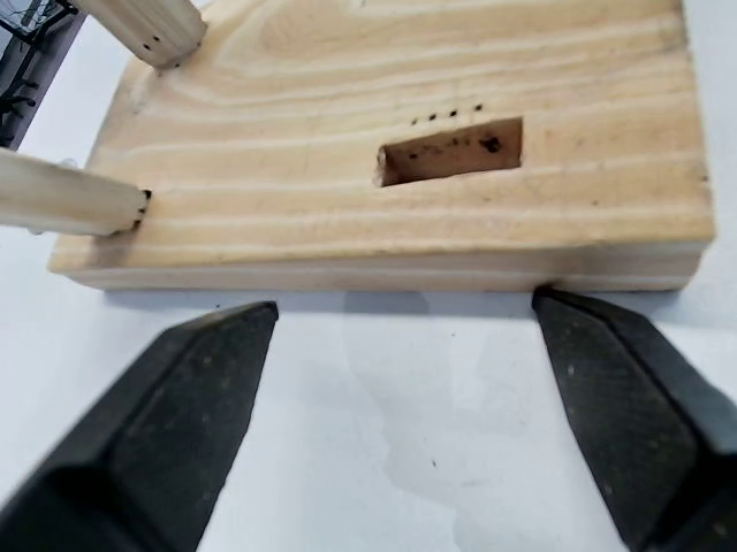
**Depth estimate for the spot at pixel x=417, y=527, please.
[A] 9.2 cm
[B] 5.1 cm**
A

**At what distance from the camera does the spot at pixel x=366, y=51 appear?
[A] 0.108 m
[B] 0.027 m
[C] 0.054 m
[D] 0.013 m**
A

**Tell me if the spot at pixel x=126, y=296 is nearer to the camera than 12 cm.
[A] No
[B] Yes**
A

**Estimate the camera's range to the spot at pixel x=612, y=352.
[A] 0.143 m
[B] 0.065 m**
B

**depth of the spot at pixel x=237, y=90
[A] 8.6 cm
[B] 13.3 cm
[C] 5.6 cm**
B

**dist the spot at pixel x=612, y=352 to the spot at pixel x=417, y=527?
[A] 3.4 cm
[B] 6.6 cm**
B

